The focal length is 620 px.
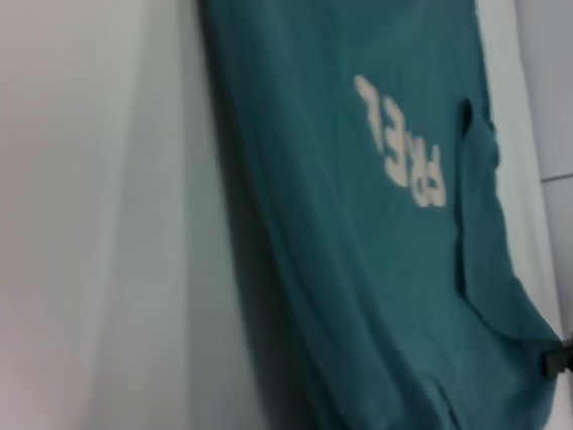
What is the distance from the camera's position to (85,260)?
16.6cm

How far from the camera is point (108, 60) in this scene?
184mm

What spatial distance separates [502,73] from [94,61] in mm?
707

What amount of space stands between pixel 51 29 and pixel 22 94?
2.3 cm

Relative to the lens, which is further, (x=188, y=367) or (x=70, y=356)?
(x=188, y=367)

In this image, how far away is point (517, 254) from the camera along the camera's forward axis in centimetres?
69.1

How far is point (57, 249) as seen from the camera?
158 mm

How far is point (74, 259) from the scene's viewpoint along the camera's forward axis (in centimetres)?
16.3

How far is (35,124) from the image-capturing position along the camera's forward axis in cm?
15.8

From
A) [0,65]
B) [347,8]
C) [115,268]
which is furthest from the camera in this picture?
[347,8]

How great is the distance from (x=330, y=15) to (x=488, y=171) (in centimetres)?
29.2

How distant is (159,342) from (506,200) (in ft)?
1.893

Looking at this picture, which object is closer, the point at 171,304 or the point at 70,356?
the point at 70,356

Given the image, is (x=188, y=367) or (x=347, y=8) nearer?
(x=188, y=367)

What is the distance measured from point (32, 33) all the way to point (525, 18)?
96.7 cm

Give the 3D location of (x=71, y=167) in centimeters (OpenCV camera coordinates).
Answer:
(-5.8, -1.3, 16.6)

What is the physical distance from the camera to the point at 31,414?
0.145 metres

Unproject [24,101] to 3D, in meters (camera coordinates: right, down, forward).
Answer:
(-0.066, -0.029, 0.156)

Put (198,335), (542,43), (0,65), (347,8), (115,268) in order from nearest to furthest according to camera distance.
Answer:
(0,65) → (115,268) → (198,335) → (347,8) → (542,43)

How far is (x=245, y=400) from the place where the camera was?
21.8 centimetres

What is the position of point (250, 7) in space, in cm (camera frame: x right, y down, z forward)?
(-1.4, -7.8, 23.2)

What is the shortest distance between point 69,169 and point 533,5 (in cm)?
98.0

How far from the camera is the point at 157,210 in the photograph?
7.59 inches
